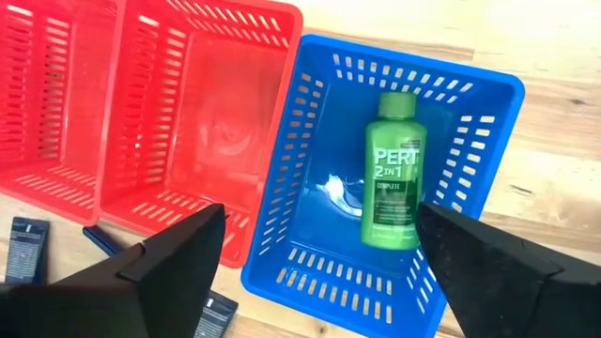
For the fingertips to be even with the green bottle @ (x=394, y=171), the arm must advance 7.8 cm.
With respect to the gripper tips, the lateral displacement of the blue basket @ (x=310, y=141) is 0.3 cm left.
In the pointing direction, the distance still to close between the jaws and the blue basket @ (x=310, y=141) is 11.6 cm.
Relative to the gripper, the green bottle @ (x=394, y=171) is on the right.
